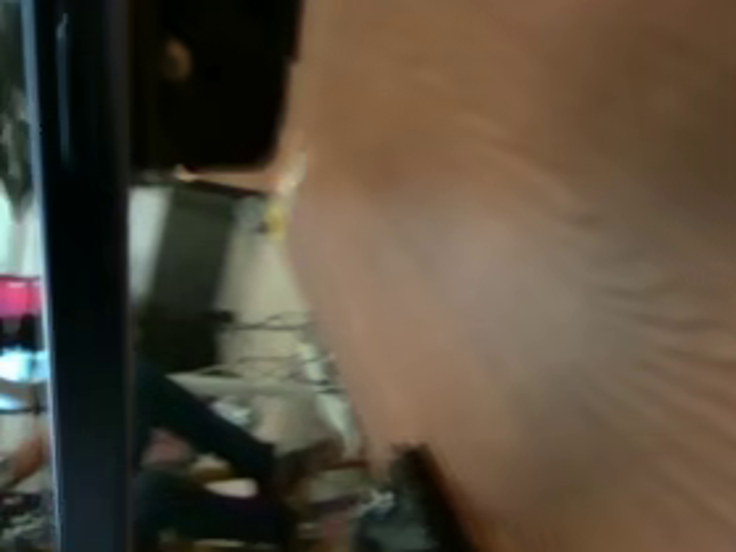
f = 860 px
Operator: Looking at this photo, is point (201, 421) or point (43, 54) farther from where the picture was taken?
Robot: point (201, 421)
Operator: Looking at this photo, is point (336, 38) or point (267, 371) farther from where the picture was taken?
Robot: point (267, 371)
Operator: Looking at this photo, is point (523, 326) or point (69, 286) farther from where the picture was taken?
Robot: point (523, 326)
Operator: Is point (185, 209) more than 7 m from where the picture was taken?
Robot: No
